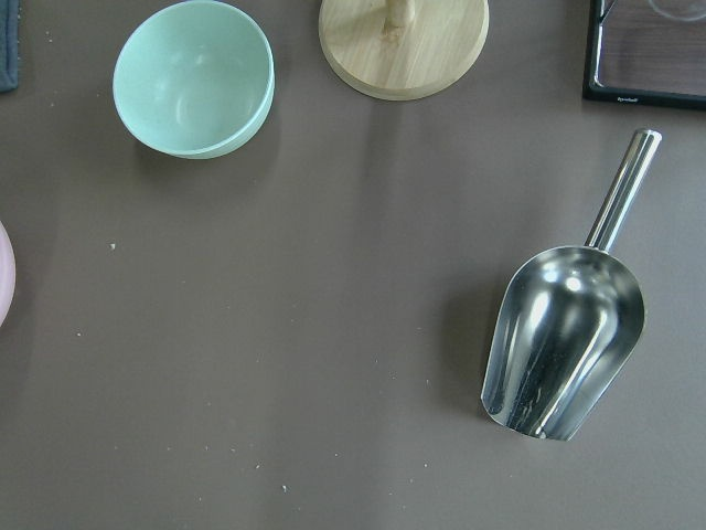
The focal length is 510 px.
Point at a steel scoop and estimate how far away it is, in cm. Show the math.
Pixel: (569, 325)
Edge pixels: (515, 428), (660, 138)
Size in pixels = √((660 − 515)² + (428 − 138)²) = 324 px
Actual size ≈ 23.6 cm
Depth = focal length × actual size ÷ size in pixels = 510 × 23.6 ÷ 324 = 37.1 cm
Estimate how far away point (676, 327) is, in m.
0.394
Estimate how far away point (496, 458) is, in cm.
39.3
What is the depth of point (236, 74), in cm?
44.9
